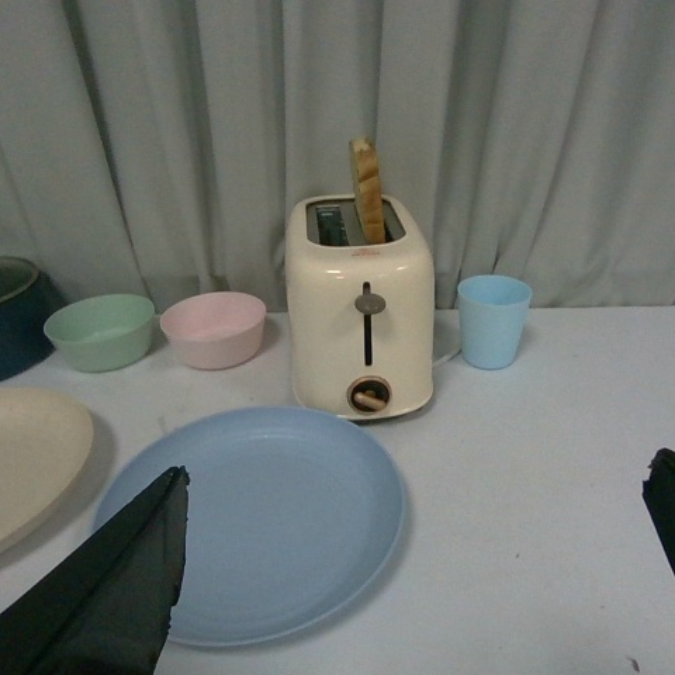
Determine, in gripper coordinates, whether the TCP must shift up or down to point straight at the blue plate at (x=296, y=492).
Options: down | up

down

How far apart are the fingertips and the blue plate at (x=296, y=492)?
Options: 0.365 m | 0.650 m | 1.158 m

0.365 m

